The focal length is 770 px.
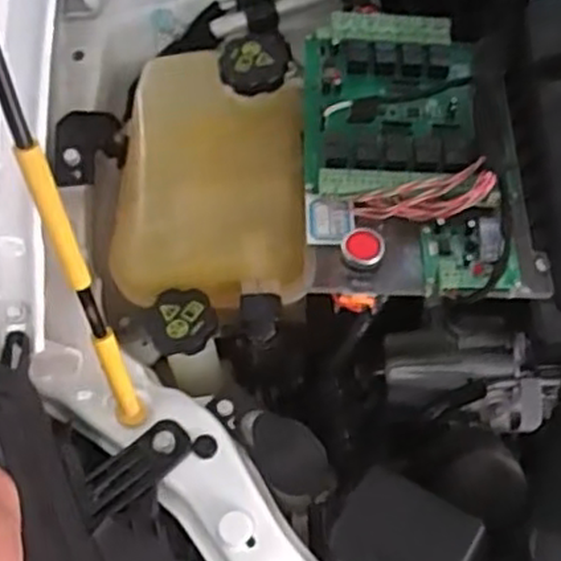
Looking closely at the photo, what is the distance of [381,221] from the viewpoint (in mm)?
534

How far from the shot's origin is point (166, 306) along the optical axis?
58.5 centimetres

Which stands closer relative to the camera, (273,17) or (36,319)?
(36,319)

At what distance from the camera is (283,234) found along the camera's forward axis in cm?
56.3

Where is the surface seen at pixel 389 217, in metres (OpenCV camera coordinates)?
(0.076, -0.043, 0.534)

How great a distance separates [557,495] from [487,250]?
0.17 metres

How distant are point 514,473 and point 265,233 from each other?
273 millimetres

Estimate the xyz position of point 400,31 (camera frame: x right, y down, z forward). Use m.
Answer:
(0.096, -0.197, 0.623)

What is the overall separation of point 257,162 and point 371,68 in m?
0.12

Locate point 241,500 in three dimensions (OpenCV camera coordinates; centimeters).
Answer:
(-2.7, 15.1, 52.5)

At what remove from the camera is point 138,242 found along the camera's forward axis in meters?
0.59

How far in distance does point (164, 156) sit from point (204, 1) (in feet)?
0.60

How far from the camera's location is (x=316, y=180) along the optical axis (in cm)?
55.1

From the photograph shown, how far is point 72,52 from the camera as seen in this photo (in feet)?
2.38

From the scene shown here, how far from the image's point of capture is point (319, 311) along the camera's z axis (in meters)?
0.64

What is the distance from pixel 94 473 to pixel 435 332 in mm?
292

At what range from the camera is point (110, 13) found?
0.73 m

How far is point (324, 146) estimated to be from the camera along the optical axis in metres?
0.57

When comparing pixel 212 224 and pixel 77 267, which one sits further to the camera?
pixel 212 224

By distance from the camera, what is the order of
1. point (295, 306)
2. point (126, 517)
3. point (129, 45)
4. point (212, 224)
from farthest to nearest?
point (129, 45) → point (295, 306) → point (212, 224) → point (126, 517)

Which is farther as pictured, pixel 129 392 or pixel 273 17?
pixel 273 17

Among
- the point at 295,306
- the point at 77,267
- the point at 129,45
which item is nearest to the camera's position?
the point at 77,267

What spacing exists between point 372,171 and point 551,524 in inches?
10.63
